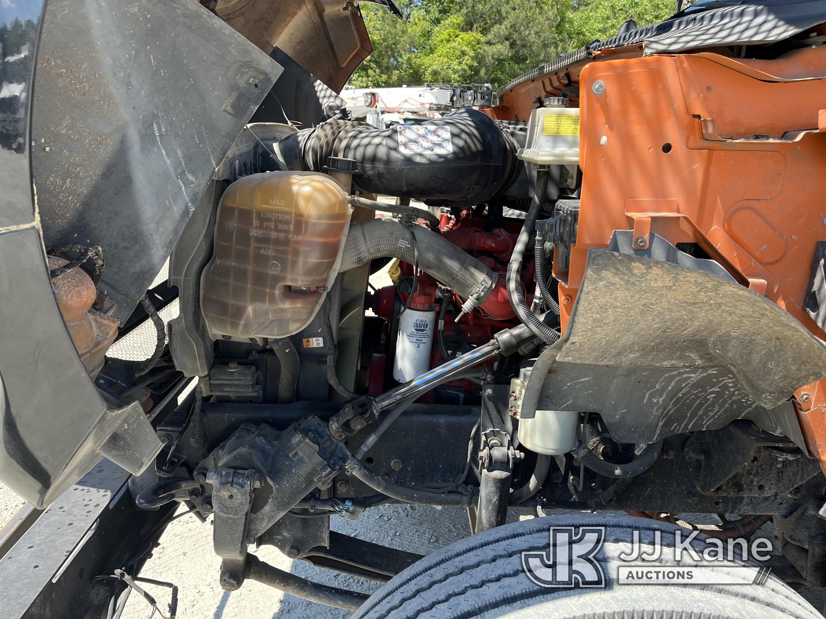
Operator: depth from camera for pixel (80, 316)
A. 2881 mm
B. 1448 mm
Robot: B.
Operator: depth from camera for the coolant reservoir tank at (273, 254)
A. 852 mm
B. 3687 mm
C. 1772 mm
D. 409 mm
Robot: C.
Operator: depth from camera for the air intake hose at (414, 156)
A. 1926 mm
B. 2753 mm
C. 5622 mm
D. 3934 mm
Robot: A.
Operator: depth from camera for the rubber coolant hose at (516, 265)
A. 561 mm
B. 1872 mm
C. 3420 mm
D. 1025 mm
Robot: B.
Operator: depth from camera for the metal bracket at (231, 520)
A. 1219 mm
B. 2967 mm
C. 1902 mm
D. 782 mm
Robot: C.
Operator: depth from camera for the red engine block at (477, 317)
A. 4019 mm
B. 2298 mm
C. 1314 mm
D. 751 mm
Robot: B.
